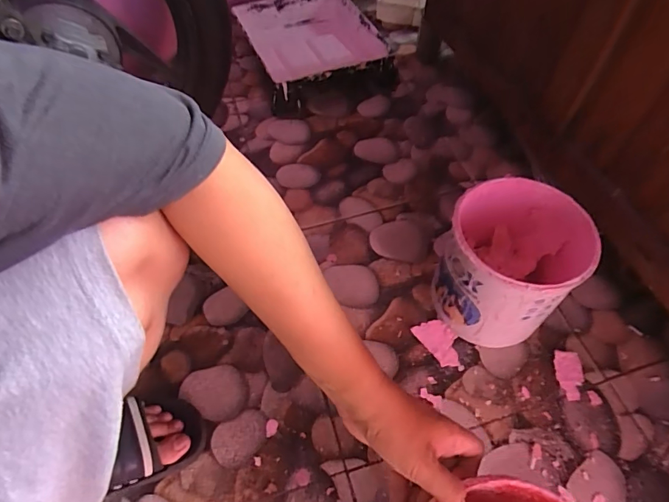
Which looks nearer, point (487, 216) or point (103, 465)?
point (103, 465)

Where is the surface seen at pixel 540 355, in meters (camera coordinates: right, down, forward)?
(0.308, 0.156, 0.658)

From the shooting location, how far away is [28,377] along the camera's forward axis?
0.907ft

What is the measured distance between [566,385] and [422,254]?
0.959ft

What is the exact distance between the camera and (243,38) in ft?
3.838

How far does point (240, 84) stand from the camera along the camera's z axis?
1125mm

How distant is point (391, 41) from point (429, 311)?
2.692ft

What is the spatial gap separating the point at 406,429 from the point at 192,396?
1.258 ft

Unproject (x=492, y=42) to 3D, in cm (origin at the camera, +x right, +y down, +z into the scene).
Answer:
(38.2, -50.5, 106.7)

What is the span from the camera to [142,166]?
264mm

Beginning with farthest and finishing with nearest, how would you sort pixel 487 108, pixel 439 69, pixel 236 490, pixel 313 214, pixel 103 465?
pixel 439 69 > pixel 487 108 > pixel 313 214 > pixel 236 490 > pixel 103 465

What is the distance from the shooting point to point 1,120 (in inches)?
8.27

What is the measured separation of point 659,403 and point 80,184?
29.68 inches

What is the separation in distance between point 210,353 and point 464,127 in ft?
2.288

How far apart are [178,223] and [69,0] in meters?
0.542

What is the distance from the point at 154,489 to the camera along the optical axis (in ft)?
1.836

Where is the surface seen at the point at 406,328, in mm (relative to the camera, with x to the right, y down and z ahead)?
(112, 120, 686)

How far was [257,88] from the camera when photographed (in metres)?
1.059

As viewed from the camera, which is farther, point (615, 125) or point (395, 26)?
point (395, 26)

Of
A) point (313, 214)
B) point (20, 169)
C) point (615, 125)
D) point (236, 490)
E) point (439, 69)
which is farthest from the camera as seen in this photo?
point (439, 69)

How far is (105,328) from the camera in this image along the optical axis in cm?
29.4

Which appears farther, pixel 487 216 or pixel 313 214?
pixel 313 214

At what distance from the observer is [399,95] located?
1.016 meters
